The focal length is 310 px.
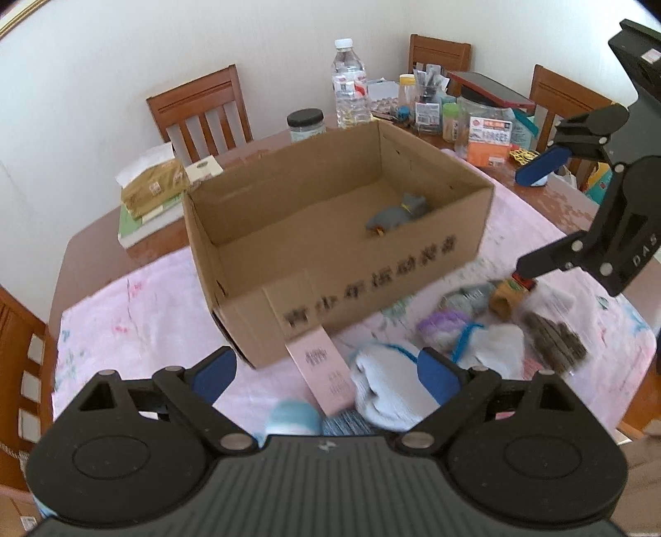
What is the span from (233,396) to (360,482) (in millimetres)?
259

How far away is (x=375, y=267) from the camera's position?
260 mm

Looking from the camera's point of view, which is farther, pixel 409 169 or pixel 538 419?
pixel 409 169

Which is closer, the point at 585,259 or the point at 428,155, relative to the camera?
the point at 585,259

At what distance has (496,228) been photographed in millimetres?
372

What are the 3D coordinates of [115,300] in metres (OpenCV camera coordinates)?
(-0.314, 0.035, 0.378)

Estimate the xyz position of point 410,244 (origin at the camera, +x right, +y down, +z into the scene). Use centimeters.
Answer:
(7.4, -2.9, 26.3)

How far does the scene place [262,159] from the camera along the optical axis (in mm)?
373

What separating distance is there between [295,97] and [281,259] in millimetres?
1153

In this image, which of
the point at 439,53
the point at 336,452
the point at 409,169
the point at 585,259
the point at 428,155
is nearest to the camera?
the point at 336,452

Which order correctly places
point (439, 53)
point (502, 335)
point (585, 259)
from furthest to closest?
point (439, 53)
point (502, 335)
point (585, 259)

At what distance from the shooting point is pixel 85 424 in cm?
5.2

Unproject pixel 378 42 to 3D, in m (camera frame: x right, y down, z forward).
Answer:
(0.255, -1.155, 1.170)

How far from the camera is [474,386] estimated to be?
8.1 cm

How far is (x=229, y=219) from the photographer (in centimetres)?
40.3

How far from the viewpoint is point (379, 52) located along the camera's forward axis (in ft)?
3.97

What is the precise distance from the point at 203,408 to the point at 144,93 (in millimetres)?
1336

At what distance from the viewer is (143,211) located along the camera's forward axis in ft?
1.58

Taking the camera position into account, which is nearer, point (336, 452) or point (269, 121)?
point (336, 452)

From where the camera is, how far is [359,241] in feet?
1.27

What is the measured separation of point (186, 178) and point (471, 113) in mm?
503

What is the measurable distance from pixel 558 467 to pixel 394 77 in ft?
5.63

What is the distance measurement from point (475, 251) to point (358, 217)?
0.17 metres
